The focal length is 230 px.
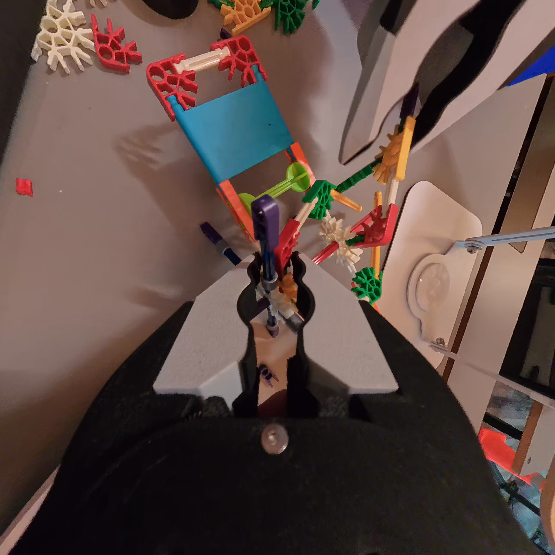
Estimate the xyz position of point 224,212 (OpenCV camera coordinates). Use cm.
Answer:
(-4.2, -5.2, 18.6)

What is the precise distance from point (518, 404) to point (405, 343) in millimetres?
3992

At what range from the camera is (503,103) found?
0.311 meters

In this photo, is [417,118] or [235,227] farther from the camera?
[235,227]

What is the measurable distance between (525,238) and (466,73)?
0.217m

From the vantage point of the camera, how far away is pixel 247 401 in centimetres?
20.9

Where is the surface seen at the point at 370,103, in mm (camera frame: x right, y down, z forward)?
(48, -89, 119)

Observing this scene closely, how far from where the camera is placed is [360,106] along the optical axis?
0.403ft

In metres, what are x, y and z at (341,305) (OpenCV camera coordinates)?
(0.025, 0.011, 0.092)

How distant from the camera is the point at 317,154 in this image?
0.694ft

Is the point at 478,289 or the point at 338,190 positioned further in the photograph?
the point at 478,289

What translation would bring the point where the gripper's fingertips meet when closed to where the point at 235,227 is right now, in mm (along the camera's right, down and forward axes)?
(-35, -26, 39)

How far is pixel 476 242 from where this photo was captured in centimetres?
28.8

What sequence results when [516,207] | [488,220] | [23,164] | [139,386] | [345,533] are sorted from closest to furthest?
[345,533] → [139,386] → [23,164] → [488,220] → [516,207]

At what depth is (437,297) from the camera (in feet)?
0.984

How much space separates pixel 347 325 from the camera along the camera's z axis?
0.083 meters

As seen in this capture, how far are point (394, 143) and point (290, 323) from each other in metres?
0.125

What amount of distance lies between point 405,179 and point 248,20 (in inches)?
8.01

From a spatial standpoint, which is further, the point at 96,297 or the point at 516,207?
the point at 516,207

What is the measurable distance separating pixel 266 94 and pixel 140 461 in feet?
0.550

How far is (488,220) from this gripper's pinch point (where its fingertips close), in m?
0.366

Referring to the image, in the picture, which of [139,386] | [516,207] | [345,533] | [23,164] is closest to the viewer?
[345,533]

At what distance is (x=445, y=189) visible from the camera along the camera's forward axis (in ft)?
0.953

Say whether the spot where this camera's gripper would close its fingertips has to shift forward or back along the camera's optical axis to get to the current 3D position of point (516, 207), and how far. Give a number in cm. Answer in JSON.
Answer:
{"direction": "forward", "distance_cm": 21.4}

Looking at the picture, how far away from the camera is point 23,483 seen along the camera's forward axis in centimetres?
15.7

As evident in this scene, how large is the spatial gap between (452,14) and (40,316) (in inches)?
10.29

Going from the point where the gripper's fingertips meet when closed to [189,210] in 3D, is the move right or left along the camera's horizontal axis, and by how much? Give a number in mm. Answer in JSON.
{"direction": "left", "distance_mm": 66}
